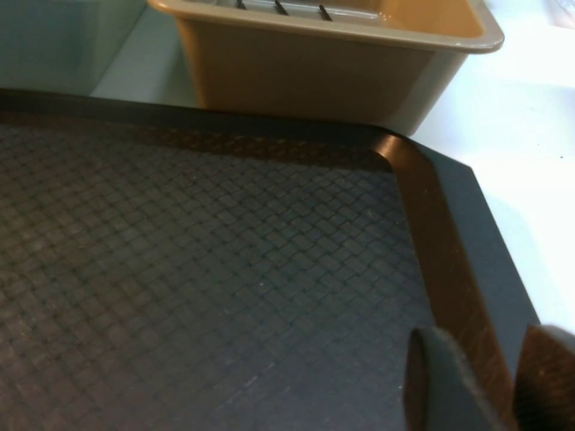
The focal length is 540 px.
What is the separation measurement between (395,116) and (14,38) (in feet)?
0.867

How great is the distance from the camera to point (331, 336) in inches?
10.54

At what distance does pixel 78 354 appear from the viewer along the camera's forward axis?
0.805 ft

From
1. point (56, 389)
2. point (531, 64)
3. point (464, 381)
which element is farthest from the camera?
point (531, 64)

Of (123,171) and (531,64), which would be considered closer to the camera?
(123,171)

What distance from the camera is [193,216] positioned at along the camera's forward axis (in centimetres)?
32.1

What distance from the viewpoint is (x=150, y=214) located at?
0.319 meters

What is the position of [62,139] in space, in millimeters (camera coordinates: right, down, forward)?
(-148, -50, 362)

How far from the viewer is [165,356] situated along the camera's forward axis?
0.817 feet

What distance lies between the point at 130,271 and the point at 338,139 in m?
0.178

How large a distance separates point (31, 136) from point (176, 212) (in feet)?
0.396

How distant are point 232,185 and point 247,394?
14.6 cm

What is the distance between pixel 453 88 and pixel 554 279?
22.8 centimetres

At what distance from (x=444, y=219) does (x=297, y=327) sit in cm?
10.9

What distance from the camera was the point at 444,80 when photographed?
1.213 ft

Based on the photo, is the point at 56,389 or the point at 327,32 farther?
the point at 327,32

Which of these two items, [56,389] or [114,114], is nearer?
[56,389]

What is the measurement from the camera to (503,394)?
0.230 metres

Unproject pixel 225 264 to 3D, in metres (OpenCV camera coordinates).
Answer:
(-0.034, 0.027, 0.296)

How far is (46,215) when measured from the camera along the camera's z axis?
1.015ft

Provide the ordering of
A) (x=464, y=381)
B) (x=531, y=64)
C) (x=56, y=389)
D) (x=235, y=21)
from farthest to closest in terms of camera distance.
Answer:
(x=531, y=64)
(x=235, y=21)
(x=56, y=389)
(x=464, y=381)

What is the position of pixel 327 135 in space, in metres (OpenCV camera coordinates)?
(0.028, -0.057, 0.388)

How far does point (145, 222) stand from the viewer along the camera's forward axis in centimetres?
31.3
